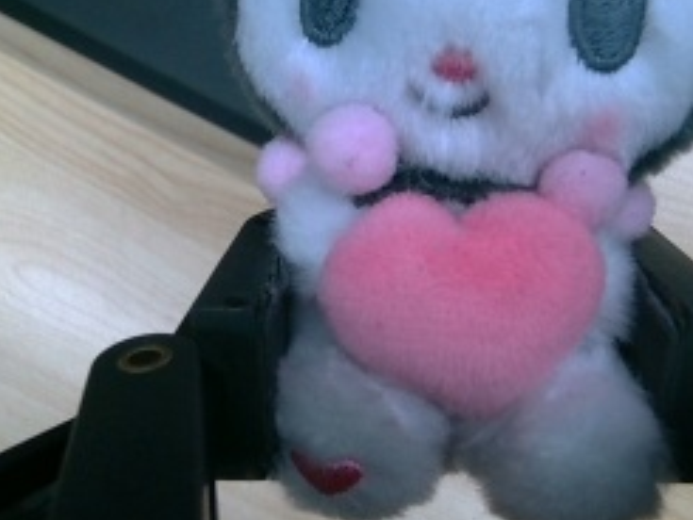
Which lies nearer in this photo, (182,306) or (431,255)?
(431,255)

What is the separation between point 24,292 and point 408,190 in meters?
0.251

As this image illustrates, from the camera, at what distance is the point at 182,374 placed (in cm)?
6.8

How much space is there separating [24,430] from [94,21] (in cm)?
17.7

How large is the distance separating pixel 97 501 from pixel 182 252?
22.5 cm

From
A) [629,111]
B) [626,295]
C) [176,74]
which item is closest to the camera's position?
[629,111]

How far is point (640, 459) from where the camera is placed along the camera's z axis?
0.068m

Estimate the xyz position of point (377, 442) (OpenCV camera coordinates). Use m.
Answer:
(0.004, 0.020, 0.069)

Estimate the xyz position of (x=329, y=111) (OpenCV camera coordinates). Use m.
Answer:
(-0.002, -0.016, 0.064)

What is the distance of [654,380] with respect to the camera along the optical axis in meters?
0.075

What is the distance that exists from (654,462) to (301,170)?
5.3 cm

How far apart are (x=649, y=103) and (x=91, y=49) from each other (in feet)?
0.860

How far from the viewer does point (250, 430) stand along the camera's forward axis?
0.249 feet

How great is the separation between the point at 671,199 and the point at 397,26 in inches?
9.71

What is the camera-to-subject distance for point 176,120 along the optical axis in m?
0.268

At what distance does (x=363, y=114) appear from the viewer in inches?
2.46

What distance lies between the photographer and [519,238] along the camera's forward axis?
0.202ft

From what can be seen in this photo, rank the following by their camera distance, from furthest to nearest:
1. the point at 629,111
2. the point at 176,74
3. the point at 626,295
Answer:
the point at 176,74 > the point at 626,295 > the point at 629,111

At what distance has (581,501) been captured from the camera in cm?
6.6

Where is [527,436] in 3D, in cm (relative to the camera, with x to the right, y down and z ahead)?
(2.0, 1.9, 6.7)

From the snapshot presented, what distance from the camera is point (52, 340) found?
0.272m

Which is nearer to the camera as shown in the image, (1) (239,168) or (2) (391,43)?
(2) (391,43)

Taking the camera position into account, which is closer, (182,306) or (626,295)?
(626,295)
